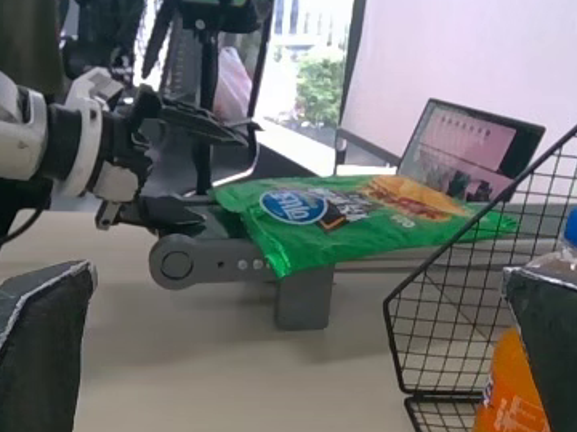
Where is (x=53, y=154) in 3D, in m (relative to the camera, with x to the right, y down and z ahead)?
(-0.148, -0.039, 0.392)

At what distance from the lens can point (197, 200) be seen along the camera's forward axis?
52.6cm

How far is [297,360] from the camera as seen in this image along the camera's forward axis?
445 millimetres

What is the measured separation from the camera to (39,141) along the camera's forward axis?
0.38 m

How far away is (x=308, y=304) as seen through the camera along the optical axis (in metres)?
0.48

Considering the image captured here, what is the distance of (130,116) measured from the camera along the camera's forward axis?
41.9 cm

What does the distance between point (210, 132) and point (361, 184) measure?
0.492ft

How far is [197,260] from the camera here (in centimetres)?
44.1

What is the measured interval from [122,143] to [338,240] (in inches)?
6.46

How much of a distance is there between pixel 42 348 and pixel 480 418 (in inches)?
12.62

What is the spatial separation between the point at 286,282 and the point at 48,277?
38.6 centimetres

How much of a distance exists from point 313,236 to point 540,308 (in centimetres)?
35.8

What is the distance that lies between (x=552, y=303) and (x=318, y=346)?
0.39 m

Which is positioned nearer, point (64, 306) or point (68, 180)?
point (64, 306)

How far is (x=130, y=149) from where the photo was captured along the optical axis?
1.381 feet

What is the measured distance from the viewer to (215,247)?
442mm

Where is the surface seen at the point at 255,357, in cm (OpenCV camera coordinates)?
(-2.3, 9.9, 44.4)

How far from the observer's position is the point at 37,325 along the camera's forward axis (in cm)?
7.5

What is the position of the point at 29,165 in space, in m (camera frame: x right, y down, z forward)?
(-0.161, -0.031, 0.385)
